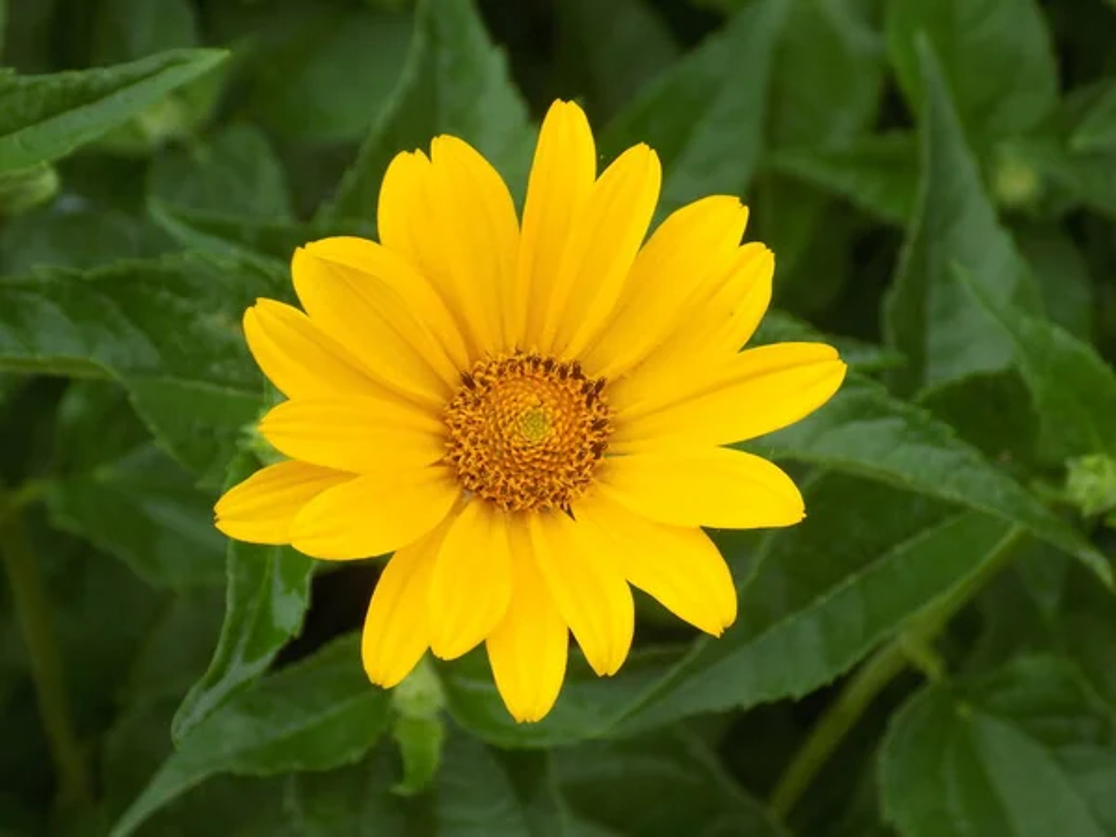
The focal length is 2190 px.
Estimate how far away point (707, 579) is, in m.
0.22
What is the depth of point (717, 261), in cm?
22.4
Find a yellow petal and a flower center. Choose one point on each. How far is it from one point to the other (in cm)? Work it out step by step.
Yellow petal: pixel (551, 214), depth ≈ 22.4 cm
Flower center: pixel (527, 430), depth ≈ 24.3 cm
Offset in the image plane ≈ 2.2 cm
Depth offset = 24.3 - 22.4 = 1.9 cm
Total distance = √(offset in the image plane² + depth offset²) = √(2.2² + 1.9²) = 2.9 cm
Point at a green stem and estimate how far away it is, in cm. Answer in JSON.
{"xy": [886, 672], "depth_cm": 28.7}
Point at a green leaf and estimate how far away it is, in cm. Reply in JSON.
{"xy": [823, 627], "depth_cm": 25.4}
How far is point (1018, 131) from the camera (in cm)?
33.0
